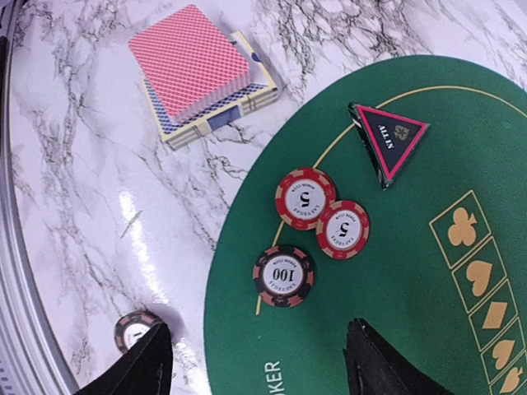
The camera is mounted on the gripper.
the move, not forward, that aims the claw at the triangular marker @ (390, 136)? 4 in right and 2 in up
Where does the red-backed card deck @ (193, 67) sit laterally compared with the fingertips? 2 in left
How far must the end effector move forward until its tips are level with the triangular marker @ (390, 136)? about 5 in
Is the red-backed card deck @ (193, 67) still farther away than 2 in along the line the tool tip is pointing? yes
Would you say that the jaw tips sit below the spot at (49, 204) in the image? yes
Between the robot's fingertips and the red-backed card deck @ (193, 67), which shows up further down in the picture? the robot's fingertips
